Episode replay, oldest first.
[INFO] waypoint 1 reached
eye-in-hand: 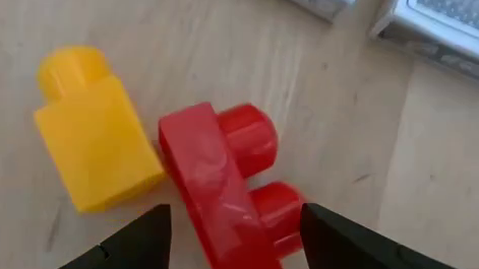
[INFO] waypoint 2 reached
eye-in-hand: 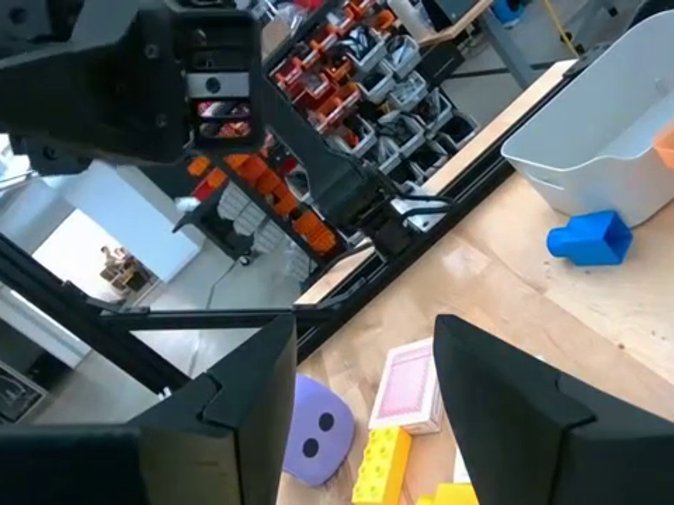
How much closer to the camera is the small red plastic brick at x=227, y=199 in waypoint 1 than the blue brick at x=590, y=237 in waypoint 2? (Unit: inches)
10.1 in.

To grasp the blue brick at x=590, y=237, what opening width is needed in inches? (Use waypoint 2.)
1.7 in.

